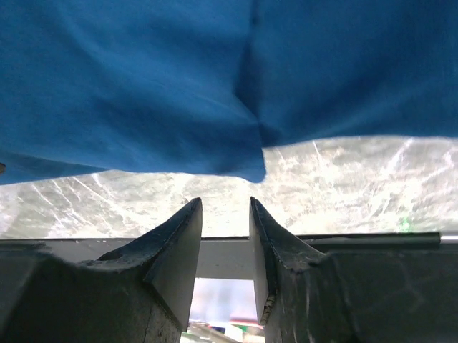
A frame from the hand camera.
the navy cloth at column 183, row 86 left-right relation to gripper - left
the navy cloth at column 183, row 86 offset from the gripper tips along pointing direction - 0.034 metres
